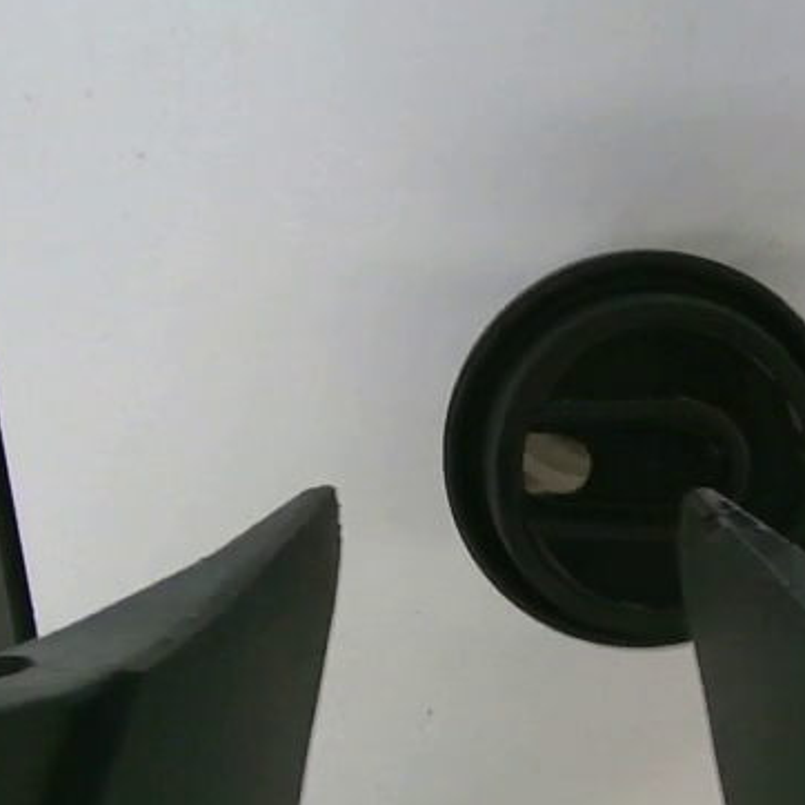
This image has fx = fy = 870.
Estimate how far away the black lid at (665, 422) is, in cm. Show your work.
Real size: about 8.6 cm
Endpoints: (476, 557), (804, 324)
Size in the image = sqrt((804 - 476)^2 + (557 - 324)^2) = 402 px
Distance = focal length * real size / size in the image = 870 * 8.6 / 402 = 18.6 cm
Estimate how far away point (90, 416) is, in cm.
28.5
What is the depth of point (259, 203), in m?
0.272
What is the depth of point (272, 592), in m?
0.108
